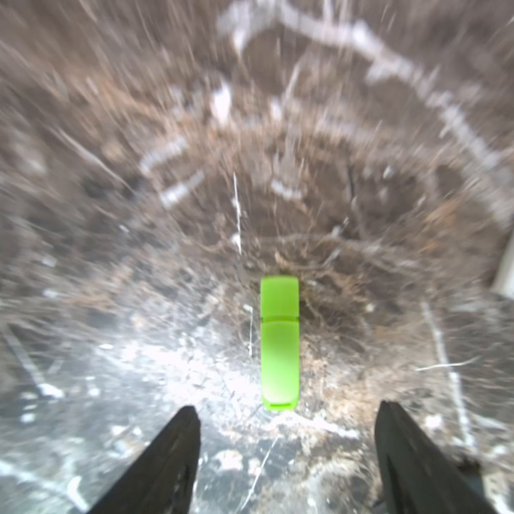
(1) For alignment with the green usb stick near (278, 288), what lateral step should the arm take? Report lengths in cm. Tell me briefly.
Solution: Maybe 0.6 cm to the left.
(2) Looking through the gripper camera, what's the vertical distance between the gripper's aim line and the green usb stick? Report lengths in cm. Tell me briefly.
Solution: Offset is 1.6 cm up.
(3) Determine if the end effector, advanced 4 cm along its pointing direction, would still be short of the green usb stick.
Solution: Yep
